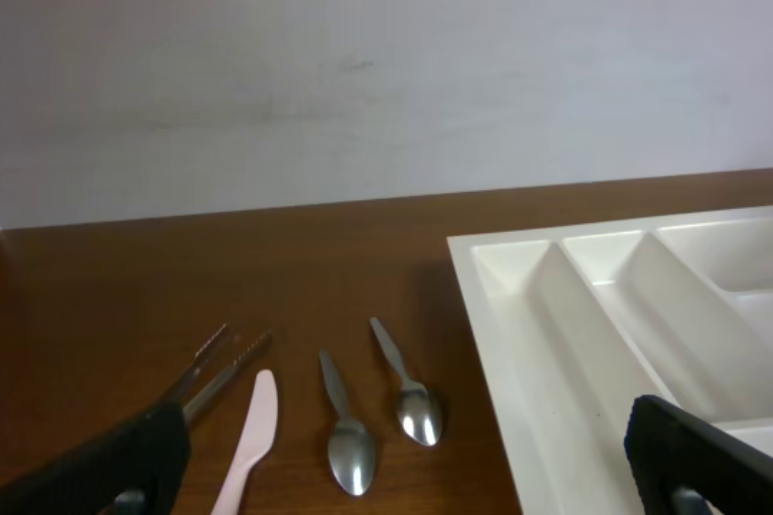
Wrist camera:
Does the end effector need a leftward or rightward shift to align with the pink knife?

left

Robot, is the spoon seen at column 417, row 402 under 8.9 cm from your finger tips?

no

Distance the end effector must still advance to draw level with the pink knife? Use centimeters.

15.0

Where is the pink knife vertically relative to where my hand is pointing, in the wrist camera image? Use centimeters. Positive means down.

+16.4

